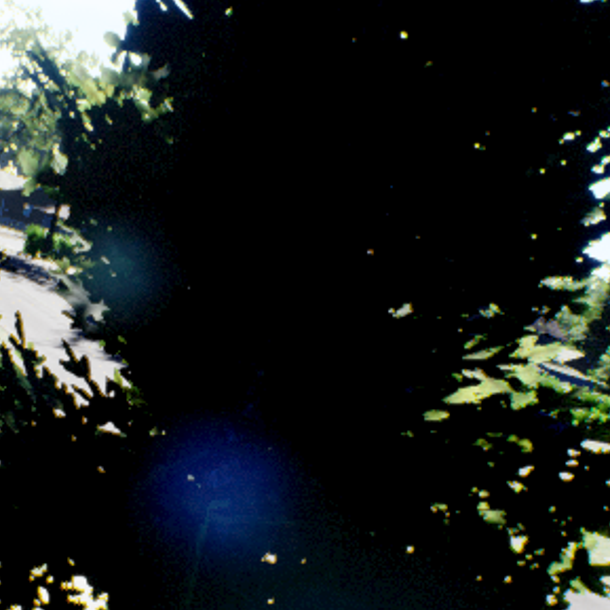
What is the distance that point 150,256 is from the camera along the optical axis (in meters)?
3.94

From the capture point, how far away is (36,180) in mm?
4300

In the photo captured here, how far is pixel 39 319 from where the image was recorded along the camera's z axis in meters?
24.7

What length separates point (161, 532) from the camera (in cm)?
360

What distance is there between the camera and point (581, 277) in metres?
4.53

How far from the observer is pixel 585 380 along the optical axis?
3219 inches

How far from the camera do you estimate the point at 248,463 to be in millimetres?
4924

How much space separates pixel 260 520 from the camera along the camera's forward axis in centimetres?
306
